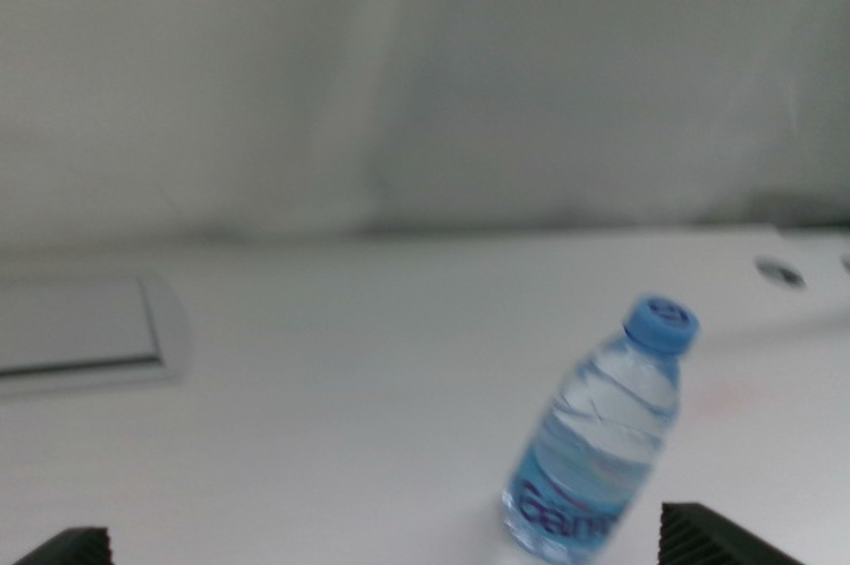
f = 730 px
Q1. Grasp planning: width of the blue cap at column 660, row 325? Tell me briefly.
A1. Just about 2.6 cm.

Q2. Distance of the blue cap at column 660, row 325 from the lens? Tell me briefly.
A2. The blue cap at column 660, row 325 sits about 30.8 cm away.

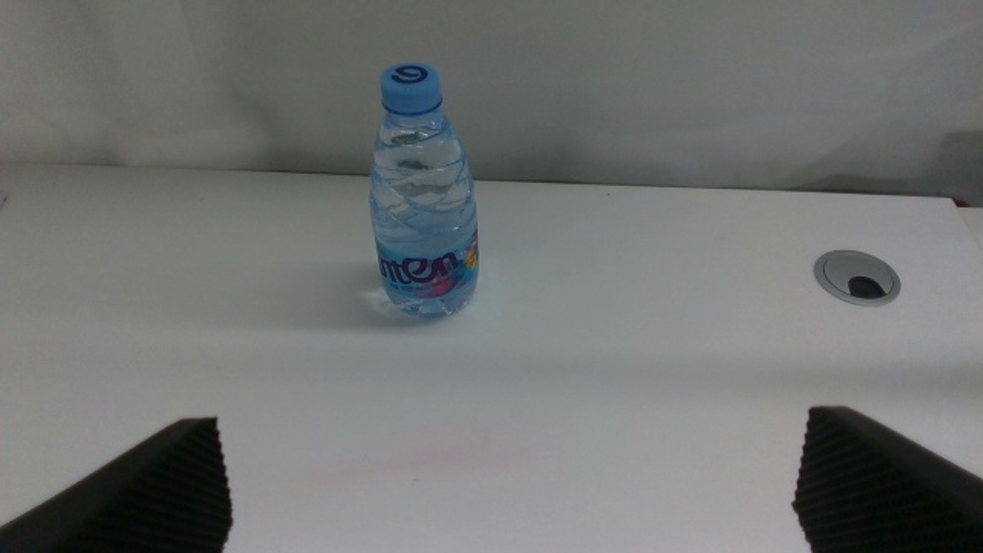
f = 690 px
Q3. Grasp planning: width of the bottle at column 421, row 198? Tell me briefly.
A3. Just about 6.0 cm.

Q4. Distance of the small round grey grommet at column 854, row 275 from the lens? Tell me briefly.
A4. The small round grey grommet at column 854, row 275 sits about 48.5 cm away.

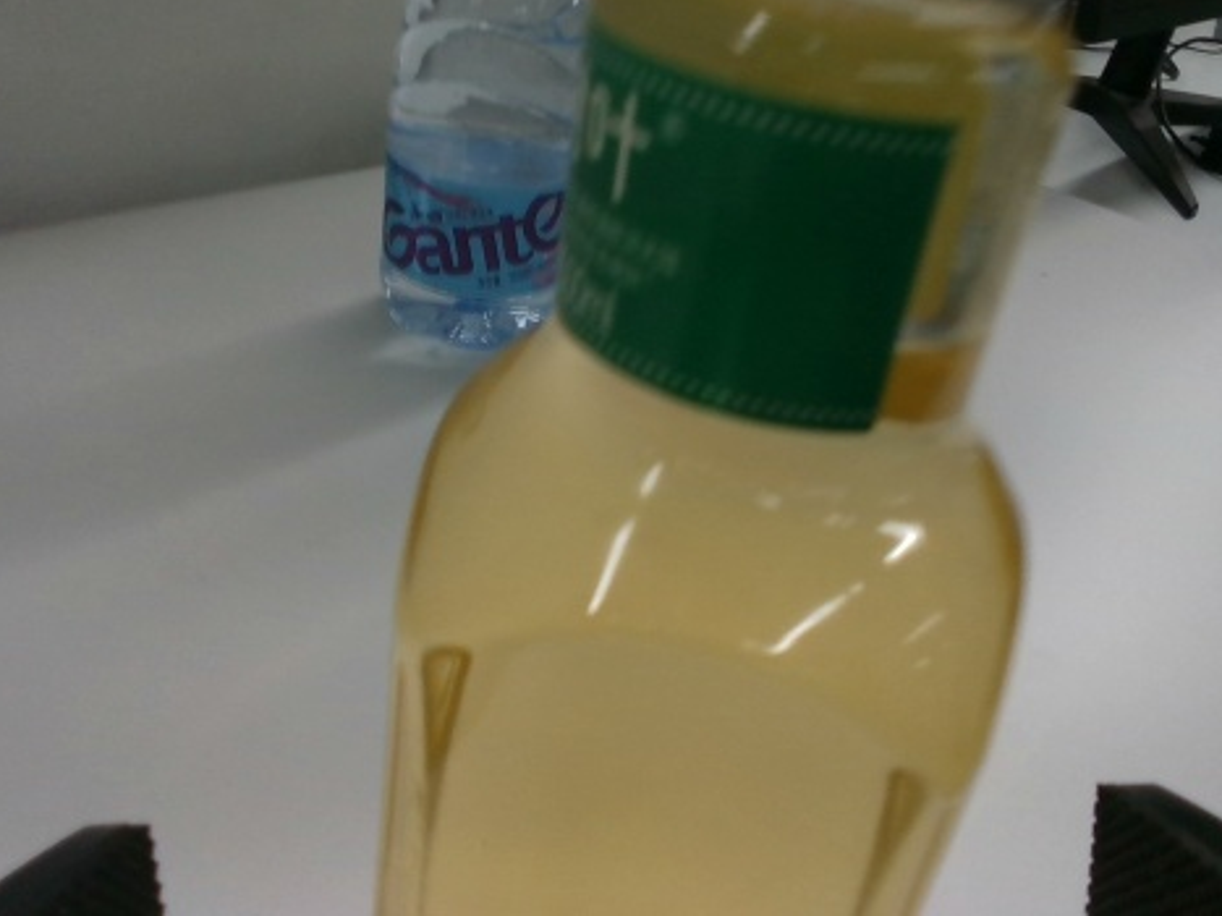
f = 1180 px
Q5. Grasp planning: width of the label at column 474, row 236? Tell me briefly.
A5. Just about 3.3 cm.

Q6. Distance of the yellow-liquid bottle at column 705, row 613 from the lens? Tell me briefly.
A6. The yellow-liquid bottle at column 705, row 613 sits about 29.9 cm away.

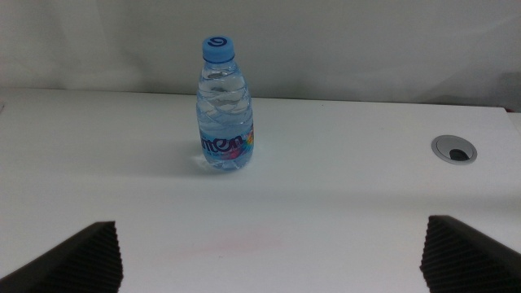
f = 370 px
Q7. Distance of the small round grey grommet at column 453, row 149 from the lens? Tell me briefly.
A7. The small round grey grommet at column 453, row 149 sits about 48.5 cm away.

